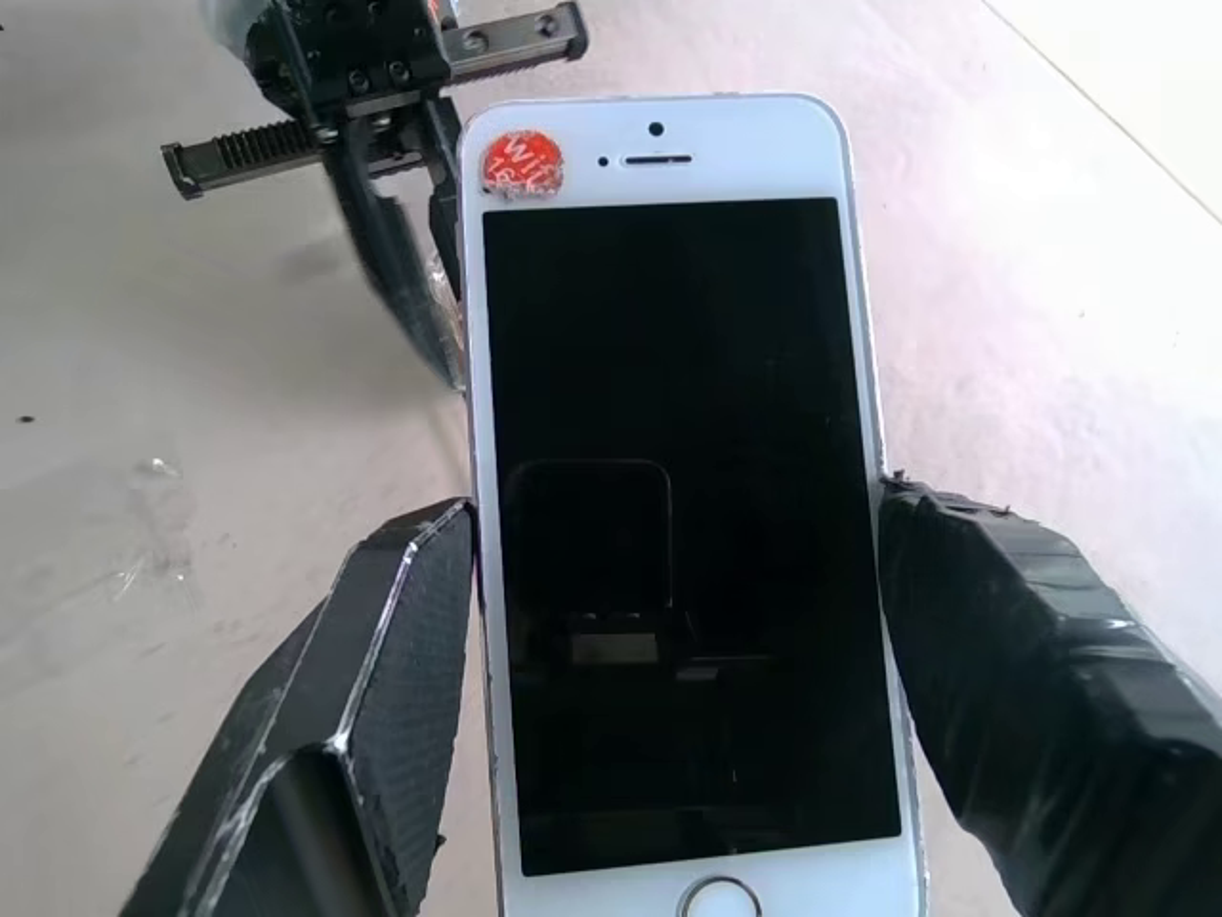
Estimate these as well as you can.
### the orange sticker at column 518, row 163 how wide
[m]
about 0.012 m

### Can you measure the white smartphone at column 680, row 518 to the orange sticker at column 518, row 163 (m)?
about 0.057 m

### What's the camera depth reading for the orange sticker at column 518, row 163 (m)?
about 0.110 m

